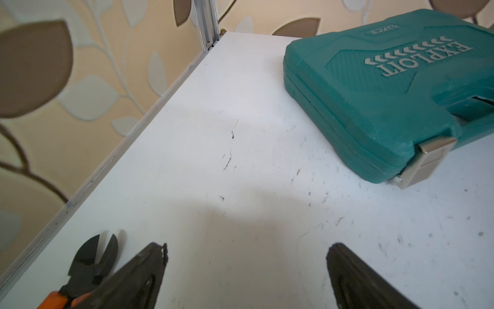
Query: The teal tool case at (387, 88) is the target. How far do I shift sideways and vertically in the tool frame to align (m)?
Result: right by 0.135 meters, up by 0.066 meters
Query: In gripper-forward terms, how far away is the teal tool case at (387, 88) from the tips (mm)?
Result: approximately 110 millimeters
